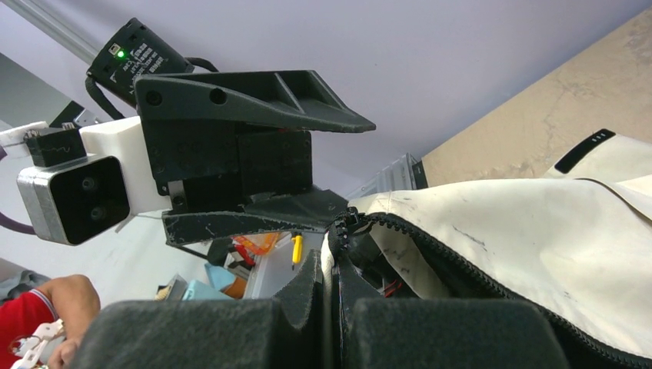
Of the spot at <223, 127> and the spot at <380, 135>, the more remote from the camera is the spot at <380, 135>.
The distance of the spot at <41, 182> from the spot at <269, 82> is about 13 cm.
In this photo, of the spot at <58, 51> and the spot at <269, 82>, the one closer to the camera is the spot at <269, 82>.
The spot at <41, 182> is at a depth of 16 cm.
